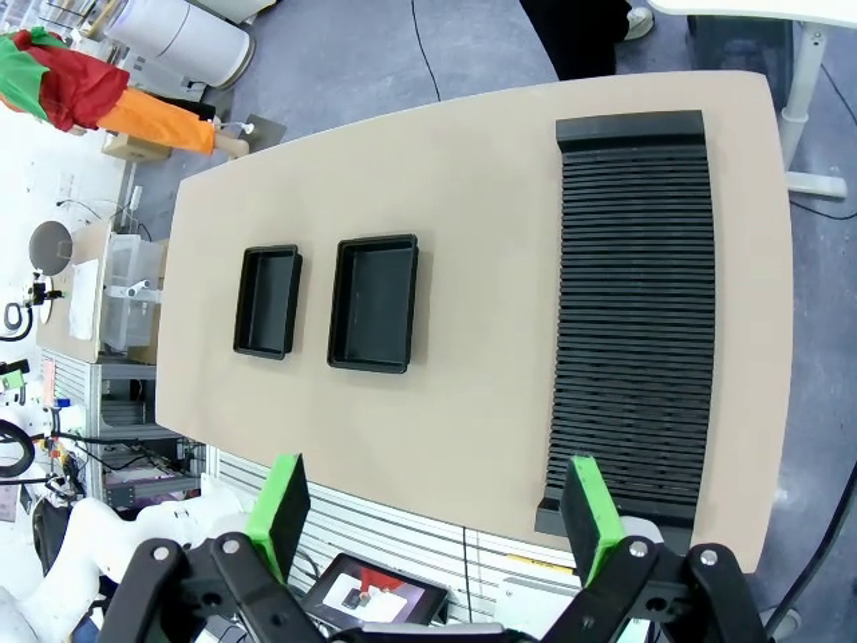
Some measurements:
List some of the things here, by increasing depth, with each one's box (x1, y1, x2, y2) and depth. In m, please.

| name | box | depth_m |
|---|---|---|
| black ribbed rack | [537, 113, 715, 533] | 0.487 |
| black rectangular tray | [328, 234, 418, 374] | 0.699 |
| tablet | [303, 553, 449, 630] | 0.776 |
| black rectangular tray | [233, 245, 303, 359] | 0.821 |
| gray round disc | [29, 221, 72, 276] | 1.671 |
| clear plastic box | [102, 234, 163, 351] | 1.818 |
| cardboard box | [127, 240, 169, 364] | 1.957 |
| white cylindrical bin | [106, 0, 252, 87] | 2.047 |
| cardboard box | [102, 134, 171, 162] | 2.537 |

